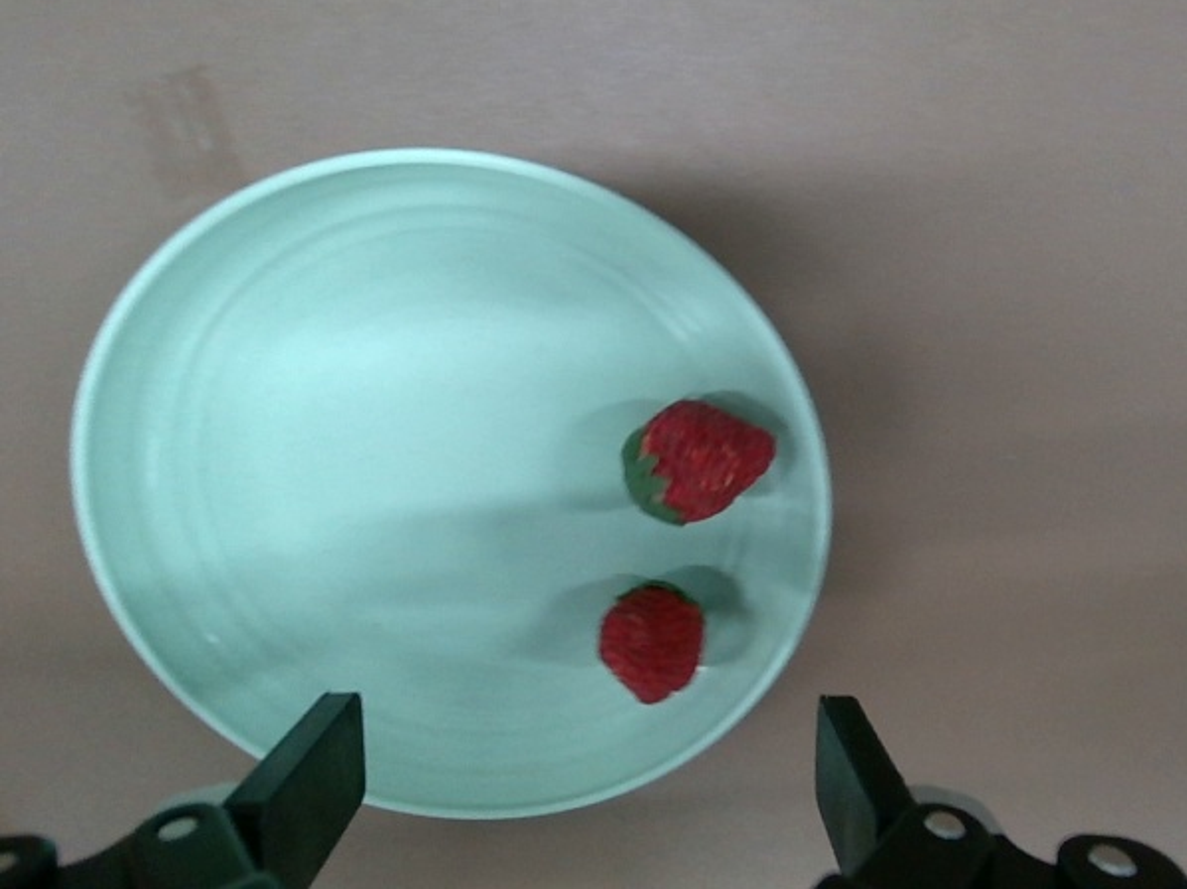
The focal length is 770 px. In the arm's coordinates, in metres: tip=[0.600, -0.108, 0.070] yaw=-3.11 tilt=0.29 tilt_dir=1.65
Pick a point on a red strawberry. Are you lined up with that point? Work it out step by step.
Red strawberry: pixel (656, 626)
Going straight down, the gripper lands at: (602, 539)
Gap right in the image ≈ 0.015 m
Gap up in the image ≈ -0.018 m
Image right, in the arm's axes = (cos(yaw), sin(yaw)) = (cos(-3.11), sin(-3.11)) = (-1.000, -0.032)
Image up, in the arm's axes = (-sin(yaw), cos(yaw)) = (0.032, -1.000)
Move = gap right × image right + gap up × image up = 0.015 × (-1.000, -0.032) + (-0.018) × (0.032, -1.000) = (-0.016, 0.018) m
Target = tip + move = (0.600, -0.108) + (-0.016, 0.018) = (0.584, -0.090) m
Distance to move = √((-0.016)² + 0.018²) = 0.024 m
Lined up (within 0.02 m)? 0.024 ≥ 0.02, so no
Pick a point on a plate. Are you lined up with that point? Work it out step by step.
Plate: pixel (364, 393)
Going straight down, the gripper lands at: (602, 539)
Gap right in the image ≈ -0.066 m
Gap up in the image ≈ 0.048 m
Image right, in the arm's axes = (cos(yaw), sin(yaw)) = (cos(-3.11), sin(-3.11)) = (-1.000, -0.032)
Image up, in the arm's axes = (-sin(yaw), cos(yaw)) = (0.032, -1.000)
Move = gap right × image right + gap up × image up = -0.066 × (-1.000, -0.032) + 0.048 × (0.032, -1.000) = (0.068, -0.046) m
Target = tip + move = (0.600, -0.108) + (0.068, -0.046) = (0.668, -0.154) m
Distance to move = √(0.068² + (-0.046)²) = 0.082 m
Lined up (within 0.02 m)? 0.082 ≥ 0.02, so no
